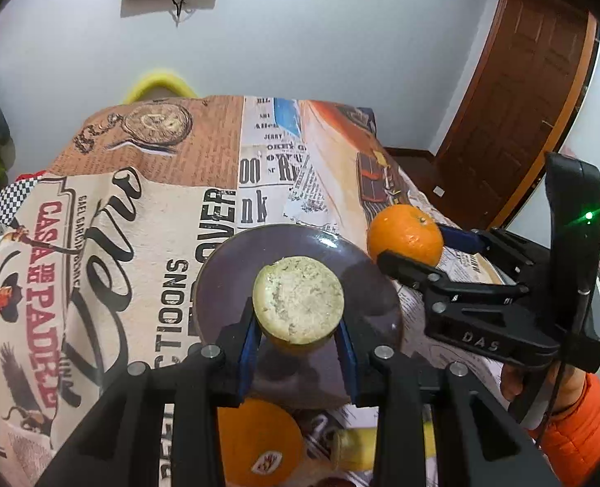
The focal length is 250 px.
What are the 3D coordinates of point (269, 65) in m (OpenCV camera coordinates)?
(-0.144, -0.858, 0.996)

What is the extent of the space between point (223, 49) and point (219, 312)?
3.808ft

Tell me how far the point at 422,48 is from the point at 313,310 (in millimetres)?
1828

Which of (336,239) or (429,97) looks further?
(429,97)

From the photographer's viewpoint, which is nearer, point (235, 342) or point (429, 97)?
point (235, 342)

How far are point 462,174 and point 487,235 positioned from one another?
2027 millimetres

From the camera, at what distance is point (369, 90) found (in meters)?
1.301

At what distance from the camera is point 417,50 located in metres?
1.136

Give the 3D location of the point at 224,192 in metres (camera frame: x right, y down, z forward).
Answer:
(-0.099, -0.068, 0.320)

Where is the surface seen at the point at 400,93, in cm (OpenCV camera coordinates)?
(67.9, -100.7, 139.4)

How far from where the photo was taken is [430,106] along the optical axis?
1569 millimetres

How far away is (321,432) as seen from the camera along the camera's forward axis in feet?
0.518

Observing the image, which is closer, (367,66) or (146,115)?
(146,115)

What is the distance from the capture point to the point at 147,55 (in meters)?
0.705

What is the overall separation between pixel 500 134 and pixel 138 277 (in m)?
2.129

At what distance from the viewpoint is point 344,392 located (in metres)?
0.167

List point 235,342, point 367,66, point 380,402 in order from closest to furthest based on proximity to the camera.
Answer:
point 380,402, point 235,342, point 367,66

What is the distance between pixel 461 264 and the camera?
31.7cm

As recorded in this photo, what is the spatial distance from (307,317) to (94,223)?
0.818 ft

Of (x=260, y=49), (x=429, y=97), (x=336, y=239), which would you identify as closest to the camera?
(x=336, y=239)

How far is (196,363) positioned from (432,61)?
1.982 meters

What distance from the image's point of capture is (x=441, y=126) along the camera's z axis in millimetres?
1758

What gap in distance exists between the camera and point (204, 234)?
0.872 ft
